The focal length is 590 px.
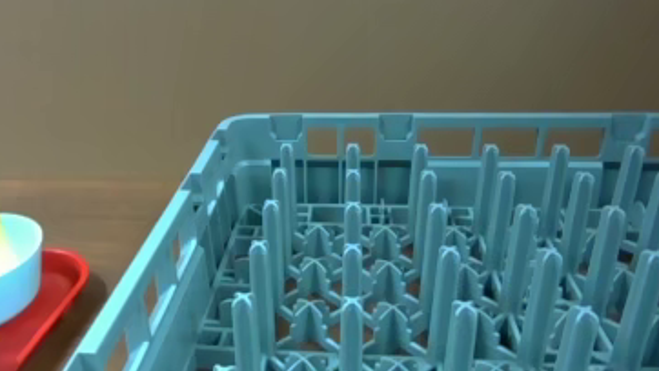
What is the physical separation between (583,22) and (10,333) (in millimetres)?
538

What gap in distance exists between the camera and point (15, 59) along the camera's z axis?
1.880 ft

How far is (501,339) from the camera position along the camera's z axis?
386 millimetres

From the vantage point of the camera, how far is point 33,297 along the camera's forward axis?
0.413 meters

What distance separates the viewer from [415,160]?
465mm

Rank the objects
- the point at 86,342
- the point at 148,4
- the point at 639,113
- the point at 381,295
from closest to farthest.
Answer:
the point at 86,342
the point at 381,295
the point at 639,113
the point at 148,4

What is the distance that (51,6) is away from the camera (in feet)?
1.811

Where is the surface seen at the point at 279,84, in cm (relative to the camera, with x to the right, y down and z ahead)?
(-5.1, -9.9, 58.1)

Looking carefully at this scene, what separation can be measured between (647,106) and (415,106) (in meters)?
0.215

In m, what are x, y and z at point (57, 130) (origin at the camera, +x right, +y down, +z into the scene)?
(-0.290, -0.059, 0.604)

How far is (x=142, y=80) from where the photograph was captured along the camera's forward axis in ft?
1.905

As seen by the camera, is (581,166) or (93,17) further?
(93,17)

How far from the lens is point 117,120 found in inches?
23.56

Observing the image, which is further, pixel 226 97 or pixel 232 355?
pixel 226 97

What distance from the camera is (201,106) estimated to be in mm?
592

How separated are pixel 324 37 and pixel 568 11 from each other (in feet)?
0.715

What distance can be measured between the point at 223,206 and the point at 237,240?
1.50 inches

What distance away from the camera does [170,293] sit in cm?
29.8

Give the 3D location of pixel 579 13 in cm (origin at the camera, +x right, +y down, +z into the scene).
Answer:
(22.1, -15.3, 55.2)

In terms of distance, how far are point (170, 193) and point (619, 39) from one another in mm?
446

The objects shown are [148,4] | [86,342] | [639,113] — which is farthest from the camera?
[148,4]

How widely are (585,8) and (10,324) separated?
1.774 ft

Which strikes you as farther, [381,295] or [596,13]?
[596,13]
